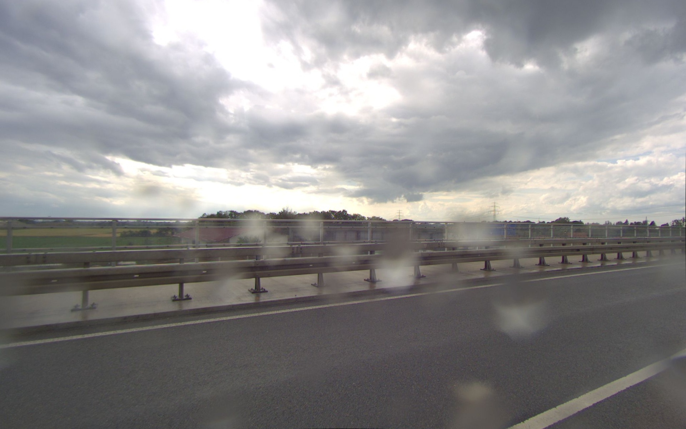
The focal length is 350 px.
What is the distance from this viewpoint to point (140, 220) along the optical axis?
8.51 metres

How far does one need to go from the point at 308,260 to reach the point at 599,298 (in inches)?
220

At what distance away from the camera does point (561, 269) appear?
10222mm

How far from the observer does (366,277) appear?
26.1ft

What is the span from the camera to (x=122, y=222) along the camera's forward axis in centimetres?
836

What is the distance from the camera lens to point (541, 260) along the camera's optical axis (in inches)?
446

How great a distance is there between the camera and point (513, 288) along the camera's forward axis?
7.45m

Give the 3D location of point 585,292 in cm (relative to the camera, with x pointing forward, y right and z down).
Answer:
(732, 500, 151)

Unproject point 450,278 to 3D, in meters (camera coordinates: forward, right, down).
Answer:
(8.23, 2.46, 1.39)

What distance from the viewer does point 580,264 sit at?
36.3ft

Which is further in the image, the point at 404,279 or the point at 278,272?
the point at 404,279

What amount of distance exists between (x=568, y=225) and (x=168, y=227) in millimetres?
18669

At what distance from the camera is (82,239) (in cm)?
796

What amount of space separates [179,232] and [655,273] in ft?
42.3

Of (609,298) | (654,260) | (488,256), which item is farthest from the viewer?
(654,260)

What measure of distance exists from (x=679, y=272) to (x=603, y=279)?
328cm

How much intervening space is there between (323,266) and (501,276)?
4.88m

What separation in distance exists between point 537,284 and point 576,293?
1.03 meters

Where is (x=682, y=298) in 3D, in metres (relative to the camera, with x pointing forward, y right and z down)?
(6.80, 6.52, 1.52)

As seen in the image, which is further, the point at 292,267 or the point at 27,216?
the point at 27,216

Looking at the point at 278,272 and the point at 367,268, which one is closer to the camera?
the point at 278,272

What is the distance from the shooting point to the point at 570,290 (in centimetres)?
741

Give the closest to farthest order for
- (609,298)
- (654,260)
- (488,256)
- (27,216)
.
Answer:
(609,298) → (27,216) → (488,256) → (654,260)
